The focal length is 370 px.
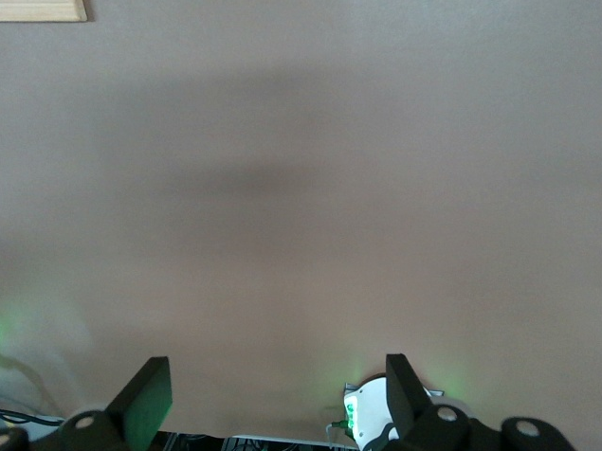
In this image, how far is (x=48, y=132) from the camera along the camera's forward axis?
1.772 ft

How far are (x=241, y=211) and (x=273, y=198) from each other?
0.187 ft

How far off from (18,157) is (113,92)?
21.2 centimetres

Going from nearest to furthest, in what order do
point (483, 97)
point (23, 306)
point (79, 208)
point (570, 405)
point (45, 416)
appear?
point (483, 97)
point (79, 208)
point (570, 405)
point (23, 306)
point (45, 416)

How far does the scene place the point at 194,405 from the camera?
818 mm

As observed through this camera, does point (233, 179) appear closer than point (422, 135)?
No

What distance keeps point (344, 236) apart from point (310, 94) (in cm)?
21.1

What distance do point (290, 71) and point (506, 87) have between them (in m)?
0.258

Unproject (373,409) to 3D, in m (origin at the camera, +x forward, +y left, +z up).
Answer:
(0.639, -0.128, -0.324)

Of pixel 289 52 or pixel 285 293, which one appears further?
pixel 285 293

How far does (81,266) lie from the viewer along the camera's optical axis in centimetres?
66.3

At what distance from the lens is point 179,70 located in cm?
47.2

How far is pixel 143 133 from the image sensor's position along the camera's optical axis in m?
0.521

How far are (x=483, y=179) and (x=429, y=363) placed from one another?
353 mm

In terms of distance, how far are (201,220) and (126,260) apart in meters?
0.175

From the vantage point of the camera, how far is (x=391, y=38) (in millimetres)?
420

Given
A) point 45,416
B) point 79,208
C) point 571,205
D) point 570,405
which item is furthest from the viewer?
point 45,416

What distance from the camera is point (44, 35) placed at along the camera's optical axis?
18.70 inches

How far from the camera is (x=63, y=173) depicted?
572 mm

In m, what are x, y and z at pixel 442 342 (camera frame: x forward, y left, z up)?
(0.626, -0.243, -0.202)

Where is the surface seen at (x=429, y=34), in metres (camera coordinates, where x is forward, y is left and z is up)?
(0.412, -0.146, 0.217)

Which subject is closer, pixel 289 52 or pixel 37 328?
pixel 289 52

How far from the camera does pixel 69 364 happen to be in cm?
81.3
